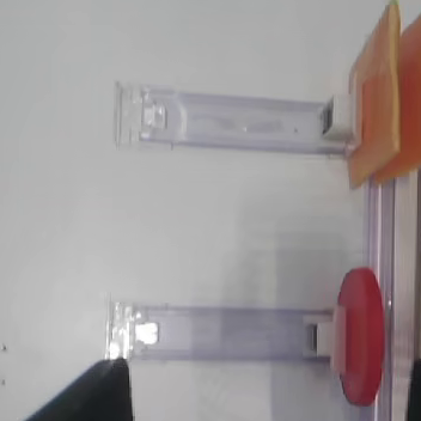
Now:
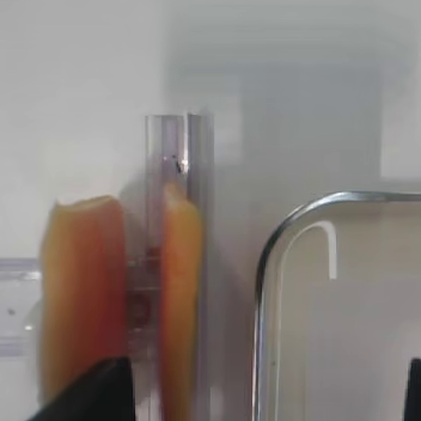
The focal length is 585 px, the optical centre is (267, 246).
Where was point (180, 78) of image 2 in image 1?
[378, 18]
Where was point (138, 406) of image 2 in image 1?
[353, 185]
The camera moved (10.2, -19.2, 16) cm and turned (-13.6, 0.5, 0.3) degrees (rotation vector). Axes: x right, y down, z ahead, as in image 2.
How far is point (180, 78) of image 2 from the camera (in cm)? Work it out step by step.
Same point in image 1: (378, 18)
Lens distortion: small
With the camera's turn undone = (378, 18) rotated by (13.6, -0.5, -0.3) degrees = (386, -162)
Shift in y = -162 - 78 = -240 px
Pixels from centre = -162 - 246 = -408 px
Depth = (focal length · move down - pixels from centre · move ahead) / shift = (585 · (-19.2) - (-408) · 16) / (-240) = (-11232 - (-6528)) / (-240) = -4704 / (-240) = 19.6 cm
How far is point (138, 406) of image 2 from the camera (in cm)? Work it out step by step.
Same point in image 1: (353, 185)
Lens distortion: small
With the camera's turn undone = (353, 185) rotated by (13.6, -0.5, -0.3) degrees = (352, 38)
Shift in y = 38 - 406 = -368 px
Pixels from centre = 38 - 246 = -208 px
Depth = (focal length · move down - pixels from centre · move ahead) / shift = (585 · (-19.2) - (-208) · 16) / (-368) = (-11232 - (-3328)) / (-368) = -7904 / (-368) = 21.5 cm
